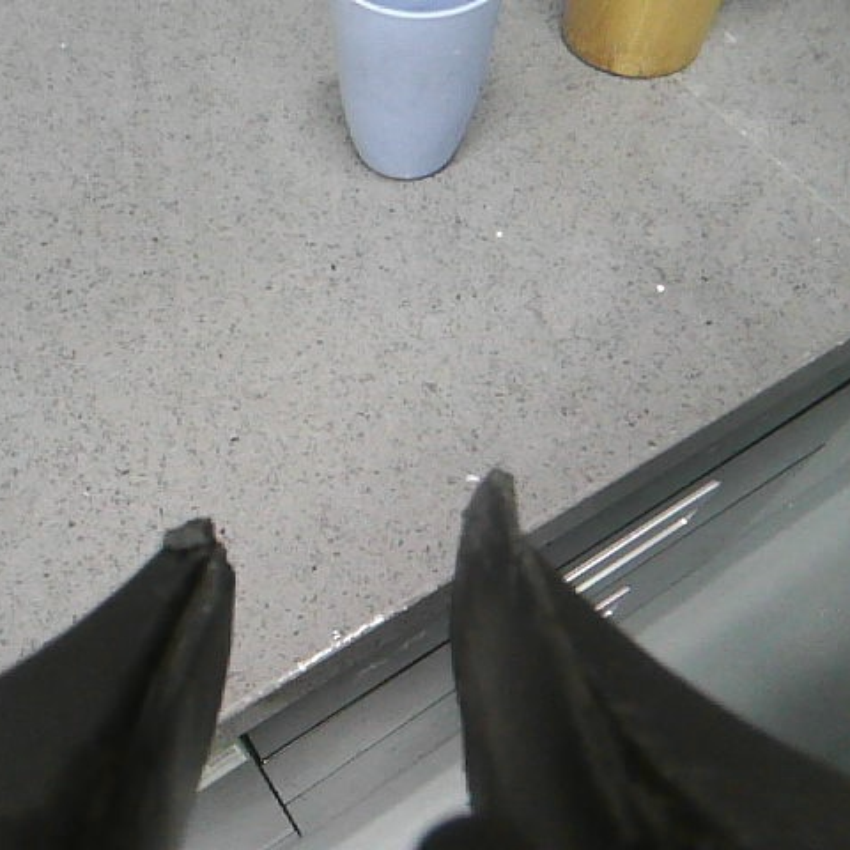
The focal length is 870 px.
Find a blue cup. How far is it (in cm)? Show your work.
Position in the image: (413, 57)
Edge pixels: (340, 89), (480, 89)
Size in the image = 480 − 340 = 140 px
True size ≈ 6.5 cm
Depth = focal length × true size ÷ size in the image = 870 × 6.5 ÷ 140 = 40.4 cm
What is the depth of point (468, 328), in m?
0.399
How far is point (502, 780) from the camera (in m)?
0.099
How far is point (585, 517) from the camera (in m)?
0.371
